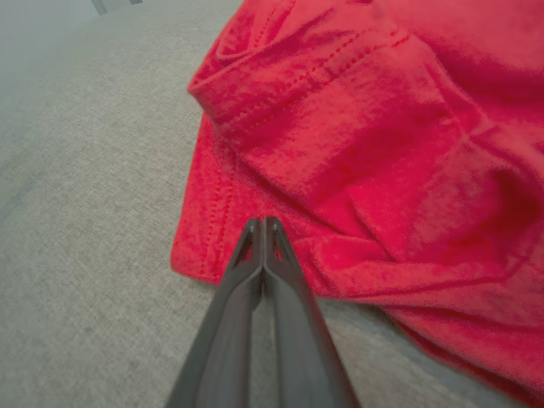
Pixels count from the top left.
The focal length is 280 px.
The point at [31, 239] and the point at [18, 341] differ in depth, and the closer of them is the point at [18, 341].
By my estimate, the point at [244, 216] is 10 centimetres from the camera.
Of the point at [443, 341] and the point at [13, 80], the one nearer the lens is the point at [443, 341].
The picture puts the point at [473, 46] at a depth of 8 centimetres.
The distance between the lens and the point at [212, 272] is 10 centimetres.
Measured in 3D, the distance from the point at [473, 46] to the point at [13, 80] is 44 centimetres.
